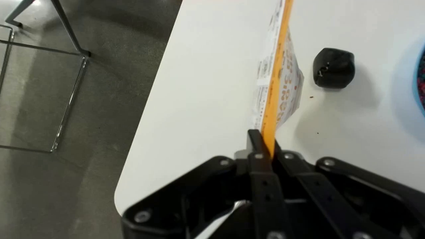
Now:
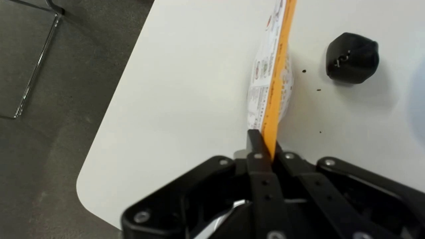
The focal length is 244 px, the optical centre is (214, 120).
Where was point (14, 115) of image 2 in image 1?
[51, 149]
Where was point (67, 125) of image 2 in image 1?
[97, 154]
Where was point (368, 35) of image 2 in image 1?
[347, 47]
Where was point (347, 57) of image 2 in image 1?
[327, 67]
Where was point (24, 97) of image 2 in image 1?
[58, 132]
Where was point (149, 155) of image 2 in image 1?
[173, 166]
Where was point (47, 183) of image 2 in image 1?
[81, 210]
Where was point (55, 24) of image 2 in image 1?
[83, 65]
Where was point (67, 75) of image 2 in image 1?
[95, 109]
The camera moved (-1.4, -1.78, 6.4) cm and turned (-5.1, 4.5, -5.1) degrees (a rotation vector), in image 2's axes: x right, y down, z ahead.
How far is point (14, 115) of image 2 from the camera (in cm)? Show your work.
Match in image 1: (51, 149)
Lens distortion: small
With the camera's turn undone = (51, 149) rotated by (5.1, -4.5, 5.1) degrees = (21, 112)
Disparity in x = 21 - 14 = 7 px, too small to triangulate
Depth ≈ 135.2 cm
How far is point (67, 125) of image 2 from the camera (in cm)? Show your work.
Match in image 1: (97, 154)
Lens distortion: small
With the camera's turn undone = (97, 154) rotated by (5.1, -4.5, 5.1) degrees = (72, 121)
Disparity in x = 72 - 67 = 5 px, too small to triangulate
Depth ≈ 131.3 cm
